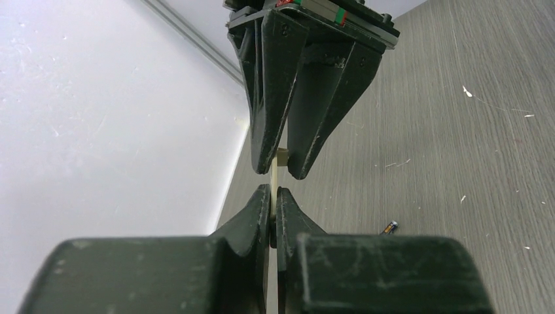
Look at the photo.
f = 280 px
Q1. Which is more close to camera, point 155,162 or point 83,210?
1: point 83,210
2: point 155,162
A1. 1

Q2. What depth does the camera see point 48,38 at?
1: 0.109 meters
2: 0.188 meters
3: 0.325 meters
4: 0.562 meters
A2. 4

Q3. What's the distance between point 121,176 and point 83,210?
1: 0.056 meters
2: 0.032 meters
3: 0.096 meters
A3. 3

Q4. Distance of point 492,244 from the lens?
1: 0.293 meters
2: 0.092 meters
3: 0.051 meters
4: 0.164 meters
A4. 1

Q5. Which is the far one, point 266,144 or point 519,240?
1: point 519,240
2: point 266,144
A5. 1

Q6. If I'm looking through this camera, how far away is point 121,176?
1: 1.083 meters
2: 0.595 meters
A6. 2

